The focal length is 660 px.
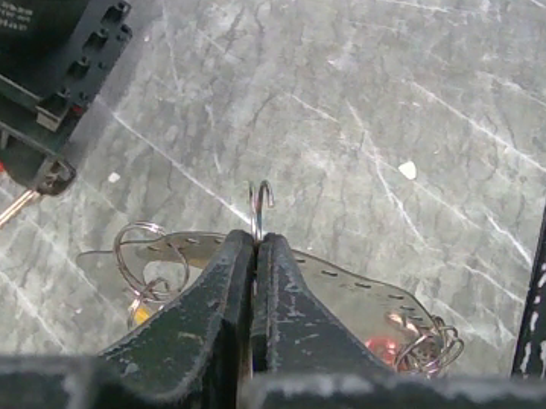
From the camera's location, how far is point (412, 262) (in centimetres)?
32.9

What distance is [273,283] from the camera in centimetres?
11.0

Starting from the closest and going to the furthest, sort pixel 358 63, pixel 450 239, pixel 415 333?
pixel 415 333
pixel 450 239
pixel 358 63

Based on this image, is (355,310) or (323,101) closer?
(355,310)

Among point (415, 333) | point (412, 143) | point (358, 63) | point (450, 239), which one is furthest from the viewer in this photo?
point (358, 63)

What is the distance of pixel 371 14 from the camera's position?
1.319ft

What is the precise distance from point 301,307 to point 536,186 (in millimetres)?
279

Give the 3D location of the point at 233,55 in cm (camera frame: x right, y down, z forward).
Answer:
(-2.4, -9.1, 39.5)

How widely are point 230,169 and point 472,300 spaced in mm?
142

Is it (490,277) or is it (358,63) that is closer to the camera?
(490,277)

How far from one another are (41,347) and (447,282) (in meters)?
0.20

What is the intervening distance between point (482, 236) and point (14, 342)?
9.37 inches

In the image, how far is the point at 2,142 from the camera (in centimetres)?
32.0

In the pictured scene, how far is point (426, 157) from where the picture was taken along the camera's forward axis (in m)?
0.35

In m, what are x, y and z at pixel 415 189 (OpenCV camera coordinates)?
(0.076, -0.008, 0.346)

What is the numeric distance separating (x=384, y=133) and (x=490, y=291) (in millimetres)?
103

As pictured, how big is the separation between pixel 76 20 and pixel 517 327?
9.58 inches

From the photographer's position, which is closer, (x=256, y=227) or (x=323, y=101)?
(x=256, y=227)

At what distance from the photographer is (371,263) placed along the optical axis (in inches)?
12.99

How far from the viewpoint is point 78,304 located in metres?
0.33

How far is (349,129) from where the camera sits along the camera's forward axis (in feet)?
1.20

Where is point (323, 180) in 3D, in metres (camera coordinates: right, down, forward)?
(0.027, -0.013, 0.353)

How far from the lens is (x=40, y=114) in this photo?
0.28 metres
